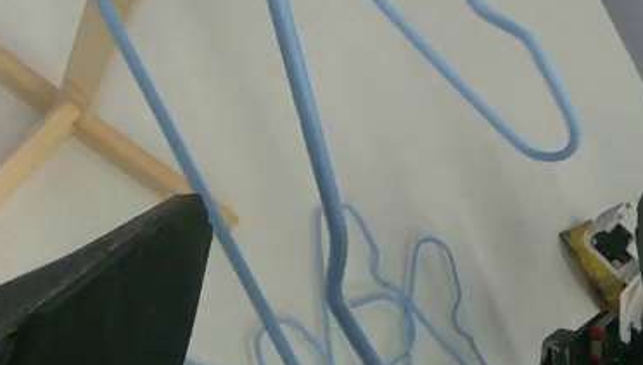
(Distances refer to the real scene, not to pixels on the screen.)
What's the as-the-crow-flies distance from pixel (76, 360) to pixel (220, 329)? around 17.8 inches
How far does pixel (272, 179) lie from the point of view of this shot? around 23.5 inches
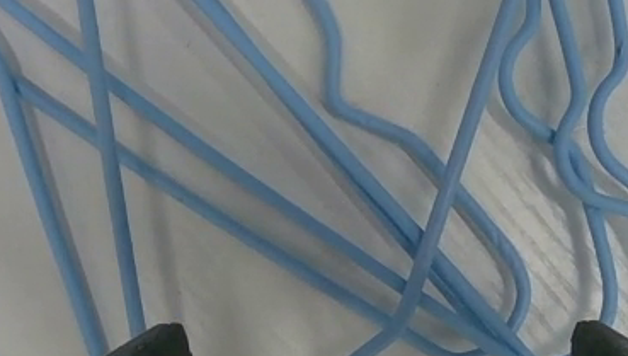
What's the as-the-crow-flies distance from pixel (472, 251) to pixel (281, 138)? around 2.2 inches
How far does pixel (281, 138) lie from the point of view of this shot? around 7.6 inches
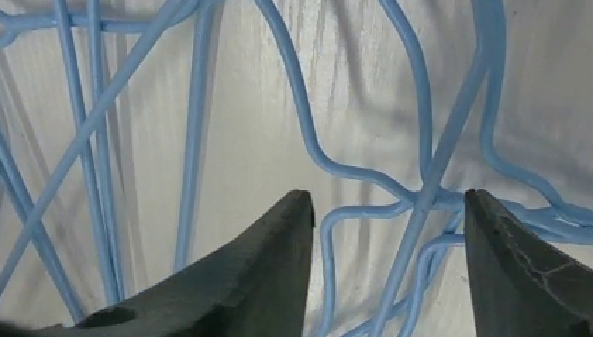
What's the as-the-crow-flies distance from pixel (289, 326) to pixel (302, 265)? around 0.7 inches
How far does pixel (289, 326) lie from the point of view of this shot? around 4.8 inches
